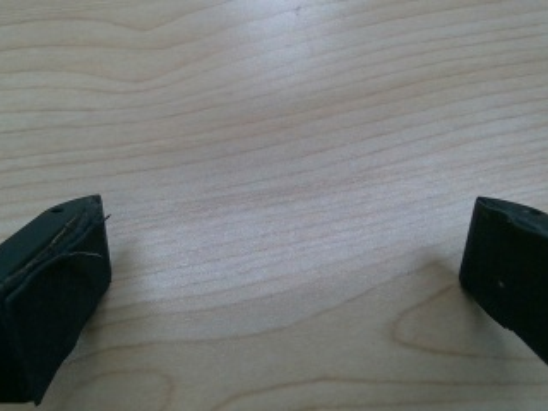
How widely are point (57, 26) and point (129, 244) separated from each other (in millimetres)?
93

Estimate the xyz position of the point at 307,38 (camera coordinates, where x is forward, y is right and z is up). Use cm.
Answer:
(13.5, 1.2, 6.1)

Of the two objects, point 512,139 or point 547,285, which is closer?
point 547,285

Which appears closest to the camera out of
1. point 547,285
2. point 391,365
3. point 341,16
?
point 547,285

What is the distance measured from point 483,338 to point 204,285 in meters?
0.071

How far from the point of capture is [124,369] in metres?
0.085

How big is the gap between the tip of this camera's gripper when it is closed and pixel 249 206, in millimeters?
13

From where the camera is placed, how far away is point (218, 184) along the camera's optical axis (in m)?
0.108

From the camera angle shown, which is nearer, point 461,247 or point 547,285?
point 547,285

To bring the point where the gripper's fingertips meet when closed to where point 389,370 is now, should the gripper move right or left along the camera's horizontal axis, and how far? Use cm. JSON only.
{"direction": "right", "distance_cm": 2.6}

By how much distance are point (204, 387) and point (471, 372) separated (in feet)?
0.208

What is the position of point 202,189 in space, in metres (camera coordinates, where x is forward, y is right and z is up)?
(0.107, -0.021, 0.005)

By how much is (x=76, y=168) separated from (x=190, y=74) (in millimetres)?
49

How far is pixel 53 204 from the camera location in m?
0.102

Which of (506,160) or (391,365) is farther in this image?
(506,160)

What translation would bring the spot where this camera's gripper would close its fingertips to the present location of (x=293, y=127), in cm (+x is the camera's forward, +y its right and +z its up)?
(0.5, 0.4, 3.1)

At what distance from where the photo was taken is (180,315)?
0.092m

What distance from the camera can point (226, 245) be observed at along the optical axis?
0.329ft

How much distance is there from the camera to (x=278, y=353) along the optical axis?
90 mm

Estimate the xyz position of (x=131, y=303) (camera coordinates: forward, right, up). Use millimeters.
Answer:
(92, -37, -25)

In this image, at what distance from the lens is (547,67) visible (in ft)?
0.445

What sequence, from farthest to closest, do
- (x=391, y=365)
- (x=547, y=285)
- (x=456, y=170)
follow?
1. (x=456, y=170)
2. (x=391, y=365)
3. (x=547, y=285)

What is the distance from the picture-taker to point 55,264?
0.214 ft

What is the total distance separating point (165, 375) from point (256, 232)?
4.2 centimetres

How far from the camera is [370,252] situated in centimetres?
10.2

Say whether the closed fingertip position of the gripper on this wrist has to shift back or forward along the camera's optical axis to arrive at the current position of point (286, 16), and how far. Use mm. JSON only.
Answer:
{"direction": "forward", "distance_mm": 26}

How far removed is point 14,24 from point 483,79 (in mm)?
170
